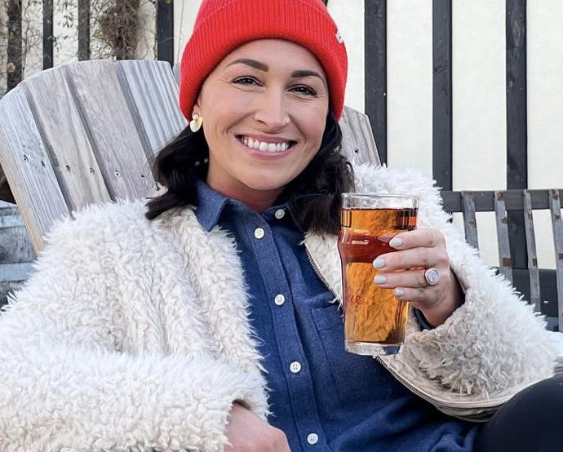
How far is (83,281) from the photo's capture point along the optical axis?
183 cm

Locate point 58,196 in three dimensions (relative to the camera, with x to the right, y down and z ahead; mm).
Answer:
(-499, -67, 2324)

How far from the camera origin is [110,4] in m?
7.53

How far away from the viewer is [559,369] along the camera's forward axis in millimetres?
1949

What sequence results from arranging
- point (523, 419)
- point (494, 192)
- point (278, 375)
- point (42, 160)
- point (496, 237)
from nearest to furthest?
1. point (523, 419)
2. point (278, 375)
3. point (42, 160)
4. point (494, 192)
5. point (496, 237)

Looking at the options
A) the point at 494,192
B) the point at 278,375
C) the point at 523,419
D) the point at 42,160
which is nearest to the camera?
the point at 523,419

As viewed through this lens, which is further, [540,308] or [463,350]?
[540,308]

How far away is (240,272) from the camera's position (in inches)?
76.9

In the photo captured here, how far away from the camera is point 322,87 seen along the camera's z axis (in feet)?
6.38

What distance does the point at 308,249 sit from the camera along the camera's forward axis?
199cm

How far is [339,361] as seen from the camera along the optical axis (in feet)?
6.01

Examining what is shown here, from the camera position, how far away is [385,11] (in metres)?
6.04

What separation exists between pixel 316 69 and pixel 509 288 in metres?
0.54

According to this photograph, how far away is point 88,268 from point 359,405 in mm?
542

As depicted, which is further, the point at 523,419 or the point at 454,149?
the point at 454,149

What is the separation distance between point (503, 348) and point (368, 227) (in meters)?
0.49

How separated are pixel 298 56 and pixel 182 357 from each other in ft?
2.13

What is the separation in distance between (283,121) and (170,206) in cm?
33

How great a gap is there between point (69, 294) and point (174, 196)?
358 mm

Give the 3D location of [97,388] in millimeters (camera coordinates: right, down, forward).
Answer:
(-267, 236, 1508)

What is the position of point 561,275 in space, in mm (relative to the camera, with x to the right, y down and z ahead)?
(1208, 213, 4456)

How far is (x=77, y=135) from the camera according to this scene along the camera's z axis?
8.21 ft

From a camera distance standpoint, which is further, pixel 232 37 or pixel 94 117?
pixel 94 117
